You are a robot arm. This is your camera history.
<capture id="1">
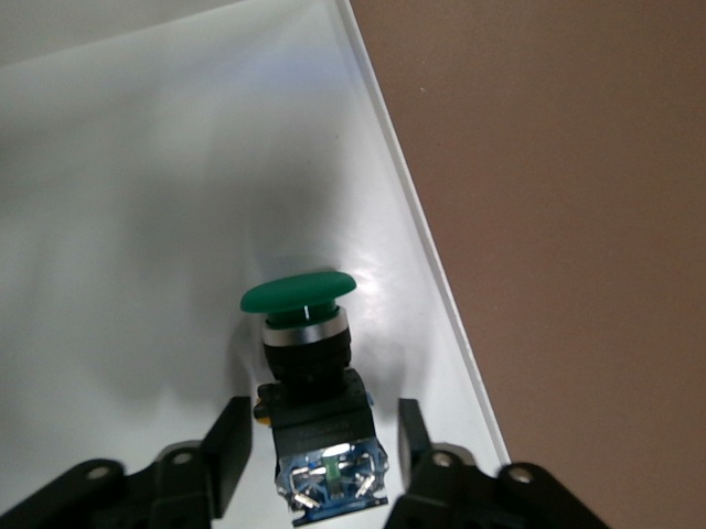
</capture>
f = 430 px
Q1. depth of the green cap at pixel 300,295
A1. Approx. 14.1 cm.

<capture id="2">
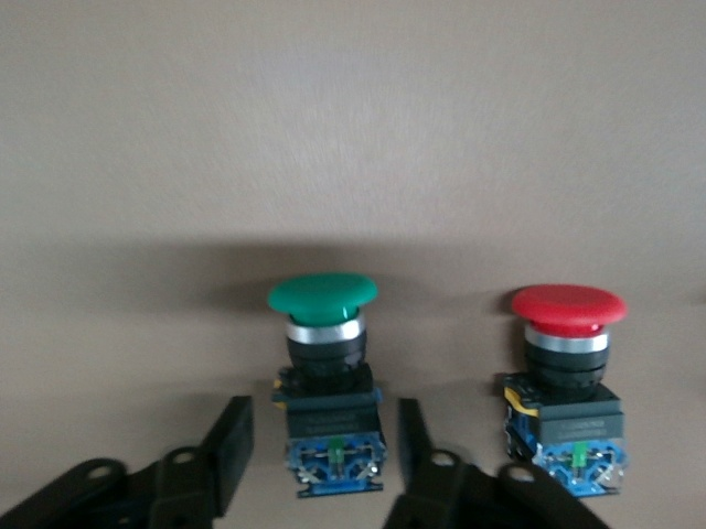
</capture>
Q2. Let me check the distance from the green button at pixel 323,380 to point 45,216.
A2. Approx. 12.3 cm.

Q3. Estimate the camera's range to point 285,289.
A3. Approx. 15.6 cm.

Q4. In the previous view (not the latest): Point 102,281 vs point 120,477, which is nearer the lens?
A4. Point 120,477.

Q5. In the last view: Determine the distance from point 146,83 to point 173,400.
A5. Approx. 12.5 cm.

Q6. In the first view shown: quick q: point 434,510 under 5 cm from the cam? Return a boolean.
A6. False

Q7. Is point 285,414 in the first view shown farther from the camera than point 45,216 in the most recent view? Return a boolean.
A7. False

